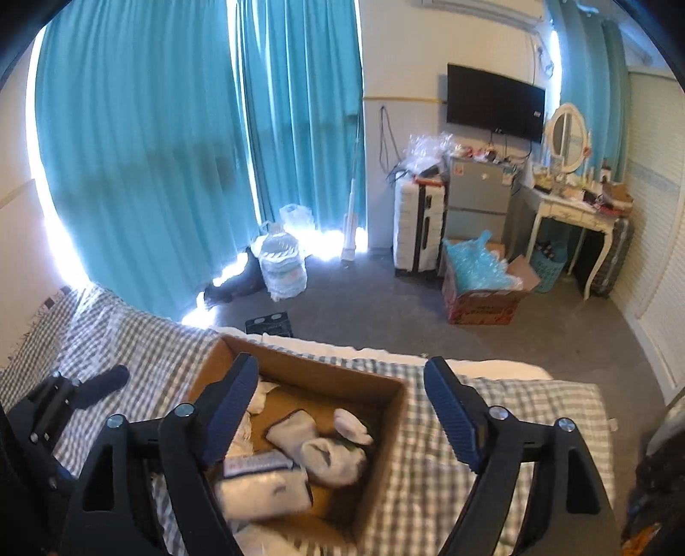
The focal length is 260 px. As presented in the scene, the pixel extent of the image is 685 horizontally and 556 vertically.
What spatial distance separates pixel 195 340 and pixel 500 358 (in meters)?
1.327

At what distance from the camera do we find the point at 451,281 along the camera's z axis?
132.3 cm

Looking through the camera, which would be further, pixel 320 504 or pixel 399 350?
pixel 399 350

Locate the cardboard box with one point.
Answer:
(385, 428)

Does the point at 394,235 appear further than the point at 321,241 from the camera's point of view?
No

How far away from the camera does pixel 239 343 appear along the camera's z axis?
0.277m

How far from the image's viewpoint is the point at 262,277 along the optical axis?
1704 mm

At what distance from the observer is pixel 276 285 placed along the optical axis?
5.178 feet

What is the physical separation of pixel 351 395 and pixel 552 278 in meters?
1.786

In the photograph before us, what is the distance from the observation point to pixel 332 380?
11.50 inches

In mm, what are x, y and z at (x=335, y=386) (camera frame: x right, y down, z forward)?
(-10, 119, 303)

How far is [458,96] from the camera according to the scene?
1.198 m

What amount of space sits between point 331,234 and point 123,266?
60.54 inches

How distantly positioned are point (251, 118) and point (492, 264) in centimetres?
188.4

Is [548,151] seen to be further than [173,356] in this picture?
Yes

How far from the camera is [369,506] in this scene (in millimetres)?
185

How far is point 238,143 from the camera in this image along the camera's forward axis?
1626 mm

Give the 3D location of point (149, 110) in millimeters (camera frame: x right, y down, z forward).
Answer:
(-979, -897, 825)
